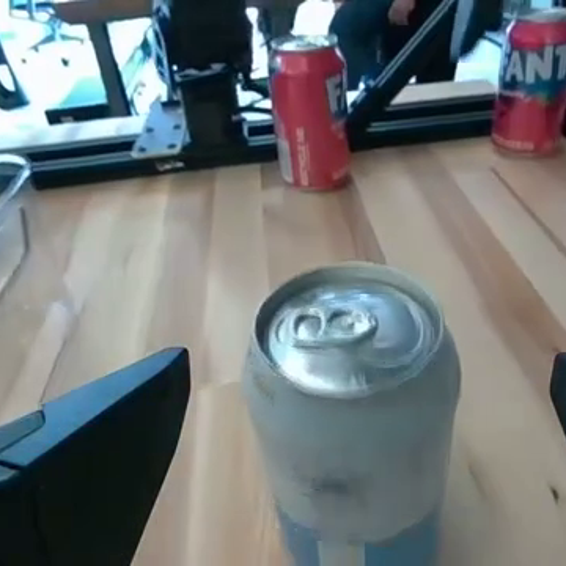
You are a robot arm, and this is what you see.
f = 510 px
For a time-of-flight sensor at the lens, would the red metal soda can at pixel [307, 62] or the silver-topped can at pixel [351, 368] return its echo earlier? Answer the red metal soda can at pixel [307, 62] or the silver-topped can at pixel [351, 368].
The silver-topped can
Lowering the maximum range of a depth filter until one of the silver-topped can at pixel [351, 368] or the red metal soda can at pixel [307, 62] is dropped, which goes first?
The red metal soda can
